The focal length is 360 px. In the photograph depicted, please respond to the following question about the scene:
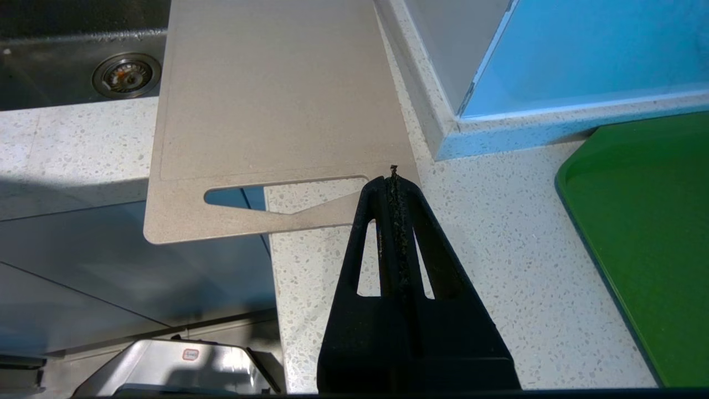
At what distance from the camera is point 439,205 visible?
31.4 centimetres

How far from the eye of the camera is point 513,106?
30.7 centimetres

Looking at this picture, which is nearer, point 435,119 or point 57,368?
point 435,119

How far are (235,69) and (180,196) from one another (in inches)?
5.89

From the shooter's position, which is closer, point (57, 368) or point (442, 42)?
point (442, 42)

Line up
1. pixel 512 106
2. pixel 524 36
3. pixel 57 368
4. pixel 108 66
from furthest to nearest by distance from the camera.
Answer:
1. pixel 57 368
2. pixel 108 66
3. pixel 512 106
4. pixel 524 36

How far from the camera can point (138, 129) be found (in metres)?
0.332

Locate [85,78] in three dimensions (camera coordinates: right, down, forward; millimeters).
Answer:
(-492, -220, 641)

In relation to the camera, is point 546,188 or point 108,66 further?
point 108,66

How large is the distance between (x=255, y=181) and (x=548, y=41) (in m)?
0.247

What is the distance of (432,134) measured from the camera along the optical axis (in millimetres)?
327

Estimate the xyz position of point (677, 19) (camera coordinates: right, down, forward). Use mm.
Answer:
(227, -128, 250)

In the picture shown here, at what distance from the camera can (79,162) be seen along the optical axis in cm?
31.3

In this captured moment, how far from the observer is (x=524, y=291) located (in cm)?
28.2

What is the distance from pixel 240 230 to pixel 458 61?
0.730 feet

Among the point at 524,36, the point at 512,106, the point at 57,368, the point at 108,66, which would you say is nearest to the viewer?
the point at 524,36

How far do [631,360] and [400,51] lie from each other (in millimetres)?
344

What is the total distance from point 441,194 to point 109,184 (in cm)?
29.3

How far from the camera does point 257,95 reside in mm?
352

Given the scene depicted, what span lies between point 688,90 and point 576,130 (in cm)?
11.5

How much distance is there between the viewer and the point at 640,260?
30.3 cm

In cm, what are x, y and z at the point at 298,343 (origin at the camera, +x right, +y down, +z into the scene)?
(-4.1, 10.2, 25.4)

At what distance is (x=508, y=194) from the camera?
1.071 feet
